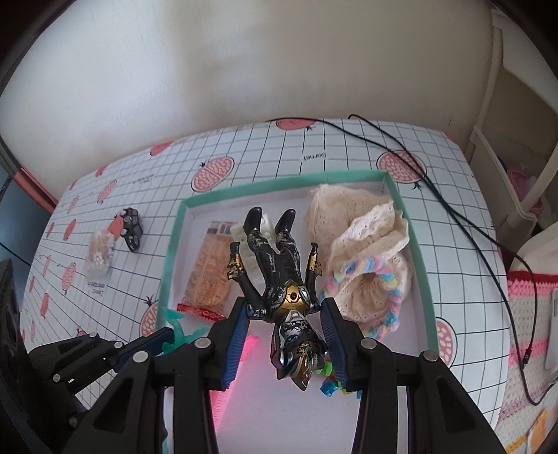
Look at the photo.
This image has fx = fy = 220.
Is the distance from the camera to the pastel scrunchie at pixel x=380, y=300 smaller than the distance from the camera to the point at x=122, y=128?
Yes.
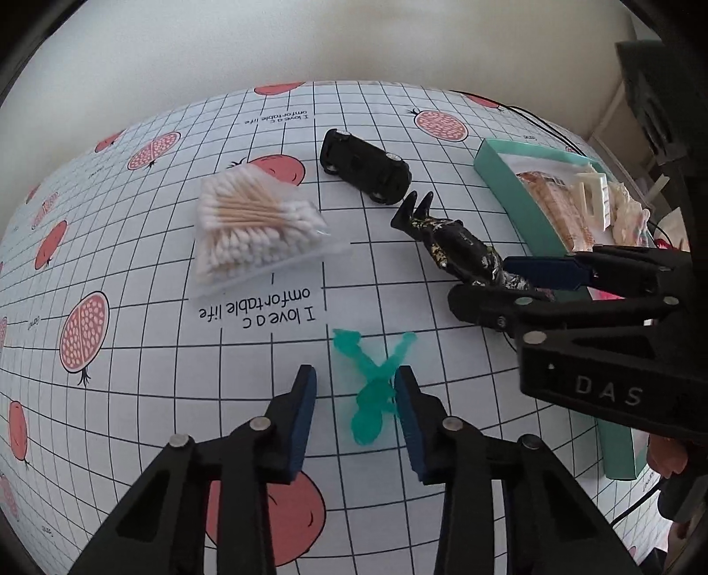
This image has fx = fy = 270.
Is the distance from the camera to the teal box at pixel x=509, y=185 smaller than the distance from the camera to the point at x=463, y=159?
Yes.
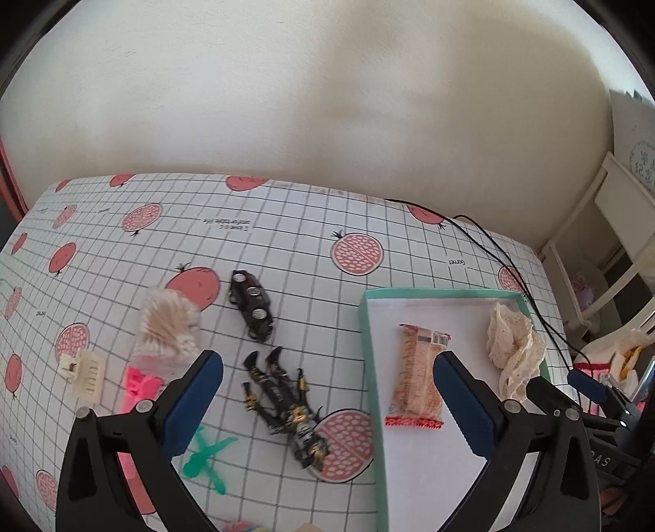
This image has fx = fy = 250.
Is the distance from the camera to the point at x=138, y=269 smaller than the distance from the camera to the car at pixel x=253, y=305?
No.
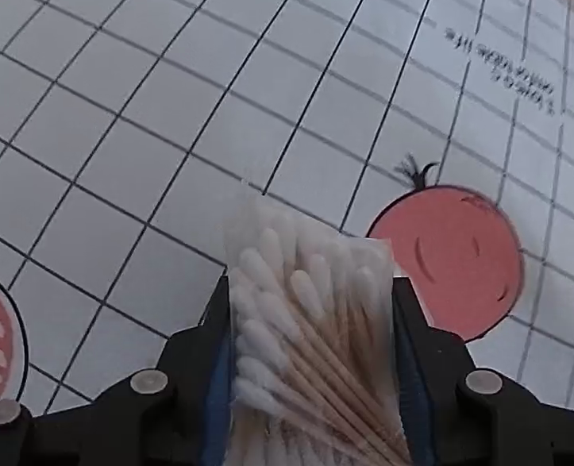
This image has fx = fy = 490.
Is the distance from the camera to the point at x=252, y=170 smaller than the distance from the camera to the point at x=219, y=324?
No.
